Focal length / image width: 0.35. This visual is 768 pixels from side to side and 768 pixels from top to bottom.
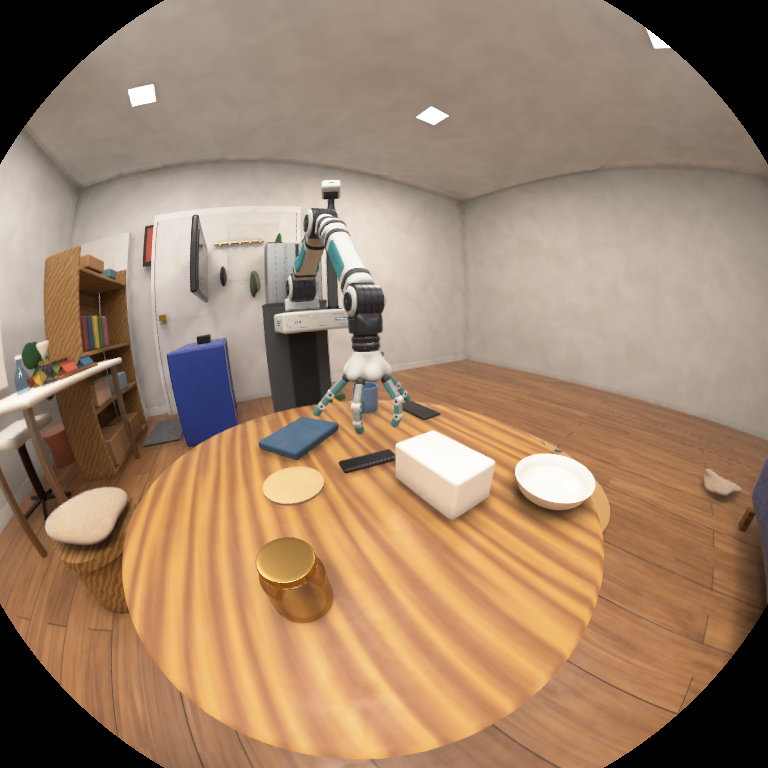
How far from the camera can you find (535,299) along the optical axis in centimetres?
322.5

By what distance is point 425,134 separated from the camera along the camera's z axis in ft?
6.415

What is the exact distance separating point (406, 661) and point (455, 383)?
119.96 inches

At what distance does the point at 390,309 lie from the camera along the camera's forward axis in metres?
3.594

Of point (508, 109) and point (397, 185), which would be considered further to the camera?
point (397, 185)

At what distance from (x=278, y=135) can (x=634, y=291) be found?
4.285 m

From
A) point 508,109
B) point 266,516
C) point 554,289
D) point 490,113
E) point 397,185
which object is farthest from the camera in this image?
point 397,185

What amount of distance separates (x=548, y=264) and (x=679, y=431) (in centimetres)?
264.7

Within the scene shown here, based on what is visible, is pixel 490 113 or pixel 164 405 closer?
pixel 490 113

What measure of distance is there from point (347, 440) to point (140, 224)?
3292 millimetres

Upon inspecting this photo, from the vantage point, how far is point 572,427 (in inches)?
68.61

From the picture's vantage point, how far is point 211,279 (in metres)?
2.209

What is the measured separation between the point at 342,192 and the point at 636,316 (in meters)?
3.944

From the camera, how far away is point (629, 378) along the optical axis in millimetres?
2245

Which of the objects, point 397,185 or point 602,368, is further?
point 397,185

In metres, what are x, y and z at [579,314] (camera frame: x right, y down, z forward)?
(2.512, -0.893, 2.707)

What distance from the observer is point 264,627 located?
21.3cm

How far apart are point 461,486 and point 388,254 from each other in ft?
11.696

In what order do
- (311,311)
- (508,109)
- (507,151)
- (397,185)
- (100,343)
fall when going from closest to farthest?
(311,311), (100,343), (508,109), (507,151), (397,185)

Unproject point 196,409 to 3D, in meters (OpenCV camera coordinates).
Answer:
(-1.357, 0.185, 1.595)

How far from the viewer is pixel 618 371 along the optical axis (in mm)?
2367

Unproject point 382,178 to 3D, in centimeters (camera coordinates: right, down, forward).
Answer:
(-2.1, -294.4, 303.3)

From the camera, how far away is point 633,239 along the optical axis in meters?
1.790
